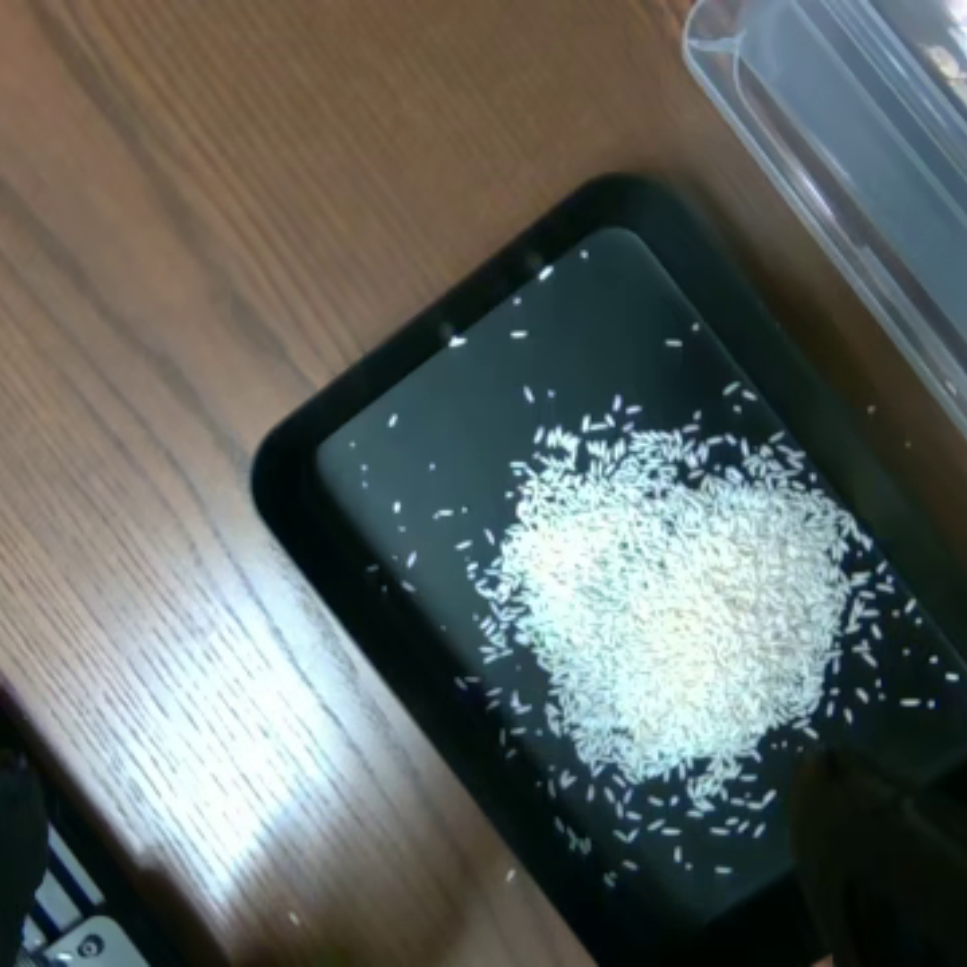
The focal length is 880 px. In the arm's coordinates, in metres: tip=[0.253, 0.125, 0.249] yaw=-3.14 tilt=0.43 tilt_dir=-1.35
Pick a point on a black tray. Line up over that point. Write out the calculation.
Black tray: at (608, 310)
Spot straight below the gripper: (467, 542)
Error right in the picture ≈ 0.054 m
Error up in the picture ≈ 0.093 m
Picture right, in the arm's axes = (cos(yaw), sin(yaw)) = (cos(-3.14), sin(-3.14)) = (-1.000, -0.002)
Picture up, in the arm's axes = (-sin(yaw), cos(yaw)) = (0.002, -1.000)
Move = error right × picture right + error up × picture up = 0.054 × (-1.000, -0.002) + 0.093 × (0.002, -1.000) = (-0.054, -0.093) m
New position = tip + move = (0.253, 0.125) + (-0.054, -0.093) = (0.199, 0.032) m
Distance to move = √((-0.054)² + (-0.093)²) = 0.108 m
Lined up to begin with (within 0.02 m)? 0.108 ≥ 0.02, so no
